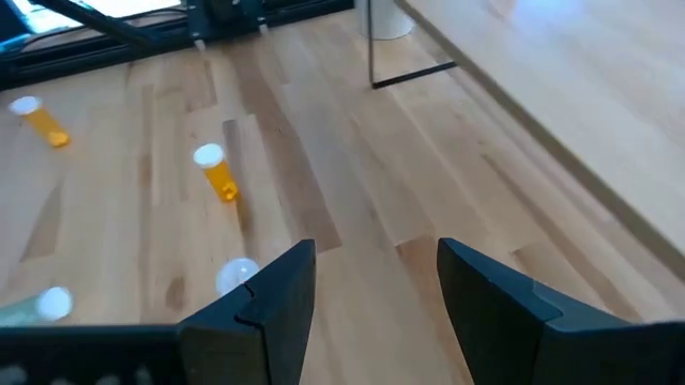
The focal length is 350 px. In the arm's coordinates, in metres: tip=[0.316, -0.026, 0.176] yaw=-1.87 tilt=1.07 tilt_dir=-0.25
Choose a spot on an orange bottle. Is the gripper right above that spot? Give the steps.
Orange bottle: at (208, 156)
Spot straight below the gripper: (388, 384)
Offset right in the image ≈ -0.154 m
Offset up in the image ≈ 0.177 m
Image right, in the arm's axes = (cos(yaw), sin(yaw)) = (cos(-1.87), sin(-1.87)) = (-0.295, -0.956)
Image up, in the arm's axes = (-sin(yaw), cos(yaw)) = (0.956, -0.295)
Move = offset right * image right + offset up * image up = -0.154 * (-0.295, -0.956) + 0.177 * (0.956, -0.295) = (0.215, 0.095) m
New position = tip + move = (0.316, -0.026) + (0.215, 0.095) = (0.531, 0.069) m
Distance to move = sqrt(0.215^2 + 0.095^2) = 0.235 m
Lined up (within 0.02 m)? 0.235 >= 0.02, so no
